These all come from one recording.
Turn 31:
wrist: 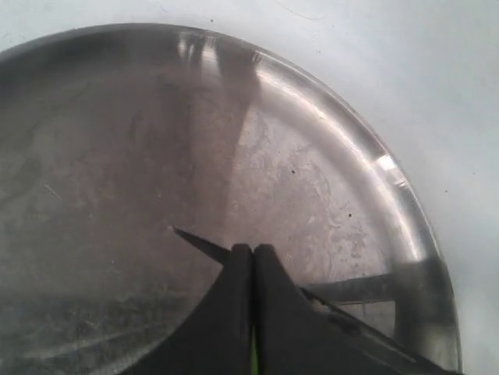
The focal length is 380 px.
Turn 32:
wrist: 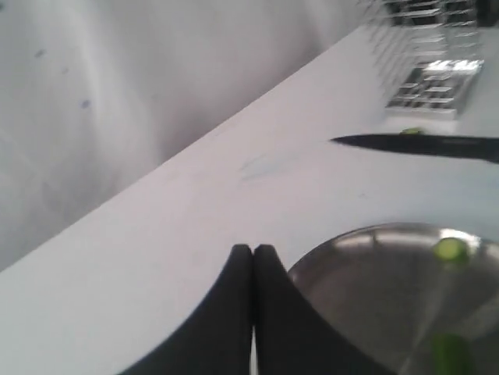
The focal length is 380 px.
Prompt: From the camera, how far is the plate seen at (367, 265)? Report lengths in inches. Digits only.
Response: 15.3

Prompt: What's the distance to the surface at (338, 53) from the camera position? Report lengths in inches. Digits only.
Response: 33.8

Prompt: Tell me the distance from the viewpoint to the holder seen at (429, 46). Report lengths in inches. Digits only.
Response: 28.1

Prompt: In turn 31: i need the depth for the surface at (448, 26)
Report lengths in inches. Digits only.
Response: 12.7

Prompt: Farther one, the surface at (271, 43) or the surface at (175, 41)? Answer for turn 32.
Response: surface at (271, 43)

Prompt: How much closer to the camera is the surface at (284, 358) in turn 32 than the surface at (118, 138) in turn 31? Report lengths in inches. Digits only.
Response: 4.2

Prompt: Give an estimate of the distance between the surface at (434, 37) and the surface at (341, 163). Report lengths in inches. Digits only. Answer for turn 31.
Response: 6.6

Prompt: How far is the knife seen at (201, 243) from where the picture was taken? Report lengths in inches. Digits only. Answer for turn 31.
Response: 6.8

